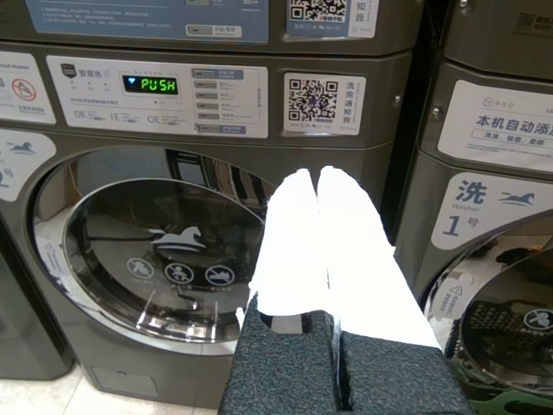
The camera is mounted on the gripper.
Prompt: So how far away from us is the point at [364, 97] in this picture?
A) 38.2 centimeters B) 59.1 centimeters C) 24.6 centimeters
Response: B)

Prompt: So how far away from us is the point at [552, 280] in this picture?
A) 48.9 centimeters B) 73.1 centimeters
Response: B)

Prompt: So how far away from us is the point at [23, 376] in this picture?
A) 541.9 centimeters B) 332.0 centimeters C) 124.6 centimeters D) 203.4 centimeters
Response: C)

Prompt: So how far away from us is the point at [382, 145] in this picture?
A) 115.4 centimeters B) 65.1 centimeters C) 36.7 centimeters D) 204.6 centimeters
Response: B)

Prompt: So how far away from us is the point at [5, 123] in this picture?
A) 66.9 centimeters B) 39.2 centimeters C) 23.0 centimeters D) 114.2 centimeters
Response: A)

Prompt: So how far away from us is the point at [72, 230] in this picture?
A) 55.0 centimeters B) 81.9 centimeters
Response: B)

